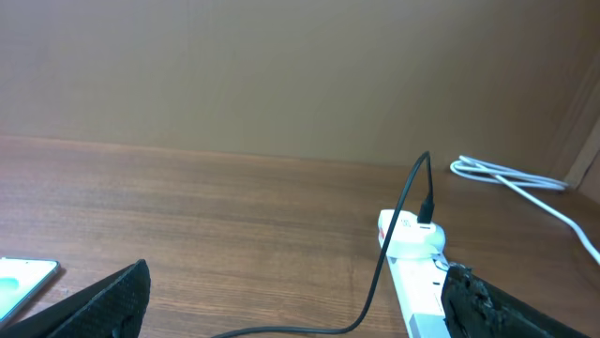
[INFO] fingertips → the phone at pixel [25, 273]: 359 millimeters
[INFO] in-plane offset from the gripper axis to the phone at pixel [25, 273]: left 280 millimeters, down 156 millimeters
